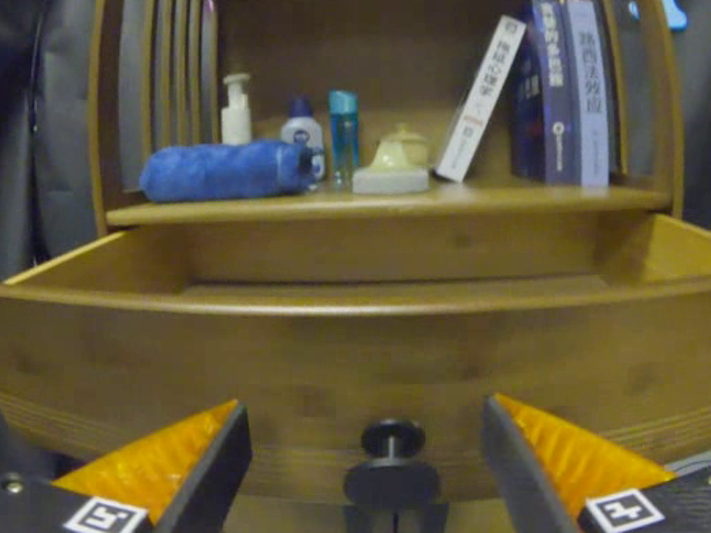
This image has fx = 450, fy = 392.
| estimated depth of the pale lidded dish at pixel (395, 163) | 404 millimeters. |
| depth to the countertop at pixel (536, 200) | 344 millimeters. |
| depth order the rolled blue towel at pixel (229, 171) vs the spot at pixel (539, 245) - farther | The spot at pixel (539, 245). |
